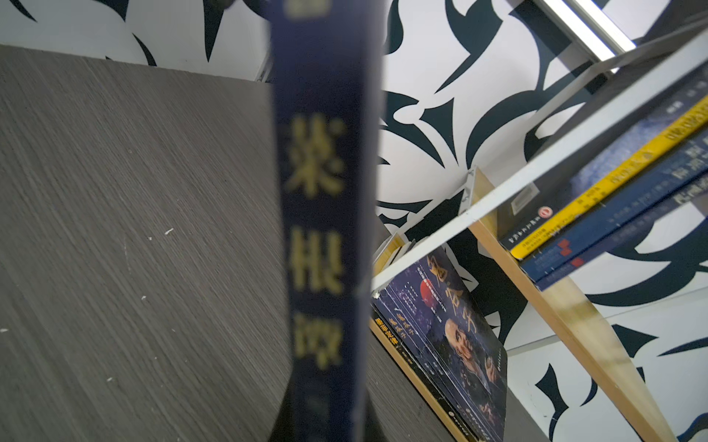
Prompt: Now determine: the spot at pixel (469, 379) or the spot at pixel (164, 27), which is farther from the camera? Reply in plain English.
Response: It would be the spot at pixel (164, 27).

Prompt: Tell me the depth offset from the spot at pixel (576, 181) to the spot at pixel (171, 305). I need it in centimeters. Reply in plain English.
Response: 4.8 cm behind.

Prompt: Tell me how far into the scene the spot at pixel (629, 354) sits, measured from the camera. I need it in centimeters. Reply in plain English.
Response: 42.9 cm or so.

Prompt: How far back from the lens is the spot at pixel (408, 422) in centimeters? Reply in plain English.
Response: It's roughly 31.5 cm from the lens.

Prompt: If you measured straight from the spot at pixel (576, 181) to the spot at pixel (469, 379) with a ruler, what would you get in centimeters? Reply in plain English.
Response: Roughly 24.7 cm.

